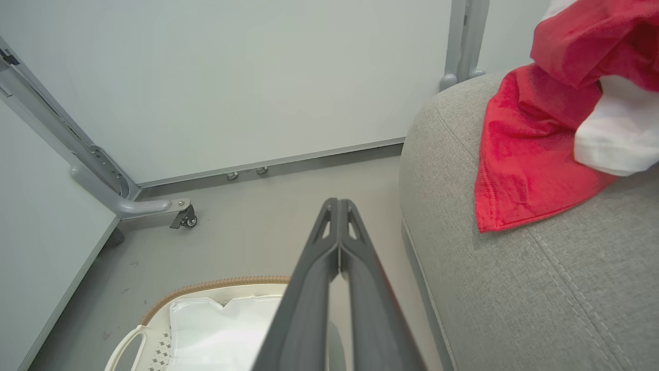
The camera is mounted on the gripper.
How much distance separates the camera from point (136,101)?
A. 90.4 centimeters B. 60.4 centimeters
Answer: B.
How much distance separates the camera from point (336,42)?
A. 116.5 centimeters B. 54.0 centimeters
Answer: B.
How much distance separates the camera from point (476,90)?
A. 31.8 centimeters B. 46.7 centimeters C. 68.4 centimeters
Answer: A.
